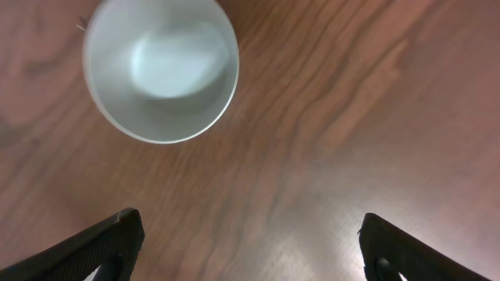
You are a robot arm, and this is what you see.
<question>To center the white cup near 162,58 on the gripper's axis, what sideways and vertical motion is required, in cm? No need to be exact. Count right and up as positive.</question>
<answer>[-8, 4]</answer>
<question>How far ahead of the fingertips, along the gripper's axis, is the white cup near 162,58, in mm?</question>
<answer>167</answer>
